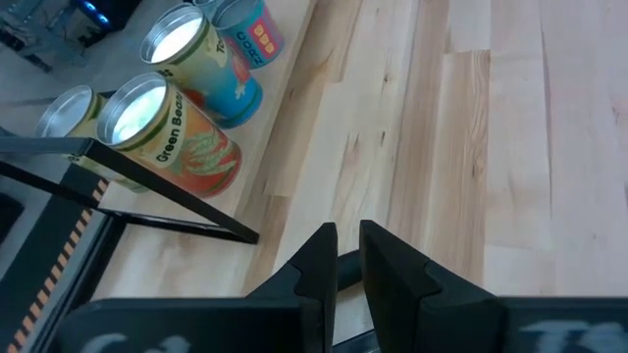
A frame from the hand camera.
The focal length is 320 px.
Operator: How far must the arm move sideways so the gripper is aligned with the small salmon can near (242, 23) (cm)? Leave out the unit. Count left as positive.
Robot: +8.7
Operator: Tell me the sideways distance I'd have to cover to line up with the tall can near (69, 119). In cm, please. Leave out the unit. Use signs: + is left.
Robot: +22.8
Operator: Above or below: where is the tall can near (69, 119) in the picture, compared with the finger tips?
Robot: above
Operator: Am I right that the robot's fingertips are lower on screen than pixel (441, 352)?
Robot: no
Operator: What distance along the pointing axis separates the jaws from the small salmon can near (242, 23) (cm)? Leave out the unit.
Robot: 26.3
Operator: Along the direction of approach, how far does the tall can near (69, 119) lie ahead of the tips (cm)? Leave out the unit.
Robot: 18.0
